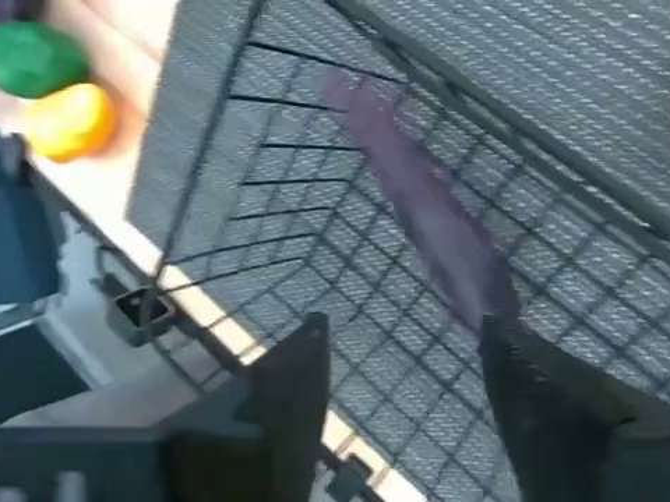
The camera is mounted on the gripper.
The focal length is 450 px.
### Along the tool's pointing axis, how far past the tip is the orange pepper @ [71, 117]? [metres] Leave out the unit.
0.309

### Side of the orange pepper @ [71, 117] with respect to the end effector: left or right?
left

